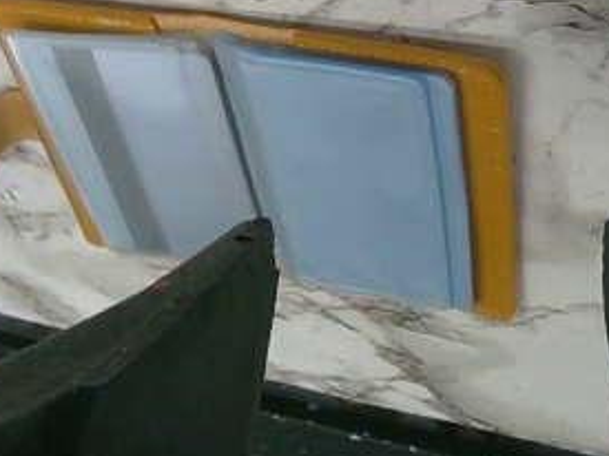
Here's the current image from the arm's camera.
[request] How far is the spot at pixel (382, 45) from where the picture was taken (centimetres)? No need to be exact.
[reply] 22 cm
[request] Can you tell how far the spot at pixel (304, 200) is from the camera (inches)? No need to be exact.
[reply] 11 in
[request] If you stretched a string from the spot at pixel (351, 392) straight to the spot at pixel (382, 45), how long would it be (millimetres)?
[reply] 181 mm
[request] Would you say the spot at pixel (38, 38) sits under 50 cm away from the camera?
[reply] yes
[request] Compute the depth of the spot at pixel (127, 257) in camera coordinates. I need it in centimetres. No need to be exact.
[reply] 35 cm
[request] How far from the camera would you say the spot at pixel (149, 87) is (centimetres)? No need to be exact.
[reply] 26 cm
